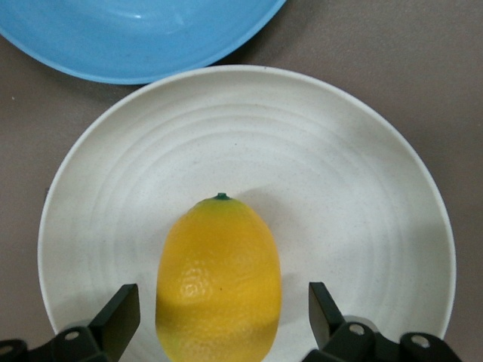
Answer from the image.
(1) If you swept your gaze across the photo from one side edge to the other, which edge, right or left, should you start from to reach the blue plate at [118, 41] as early as possible? Return JSON.
Solution: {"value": "left"}
(2) Moving the blue plate at [118, 41] away from the photo's centre by pushing: which side is the pusher on, right or left? Return JSON.
Solution: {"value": "right"}
